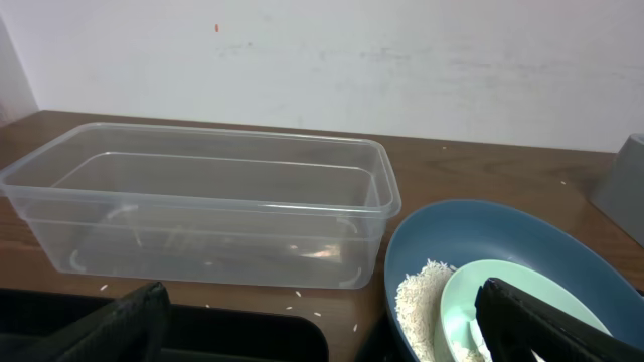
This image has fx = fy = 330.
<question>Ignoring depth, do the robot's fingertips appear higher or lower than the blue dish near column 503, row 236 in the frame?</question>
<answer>Lower.</answer>
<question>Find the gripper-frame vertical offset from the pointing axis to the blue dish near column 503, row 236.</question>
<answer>4.3 in down.</answer>
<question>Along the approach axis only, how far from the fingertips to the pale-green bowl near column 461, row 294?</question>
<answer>5.0 in.</answer>
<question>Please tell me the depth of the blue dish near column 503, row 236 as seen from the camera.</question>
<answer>12.1 in.</answer>
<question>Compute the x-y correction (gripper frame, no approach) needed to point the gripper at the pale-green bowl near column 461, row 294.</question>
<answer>4.4 in to the right, 4.9 in down.</answer>
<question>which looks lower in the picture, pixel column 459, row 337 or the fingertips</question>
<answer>Pixel column 459, row 337.</answer>
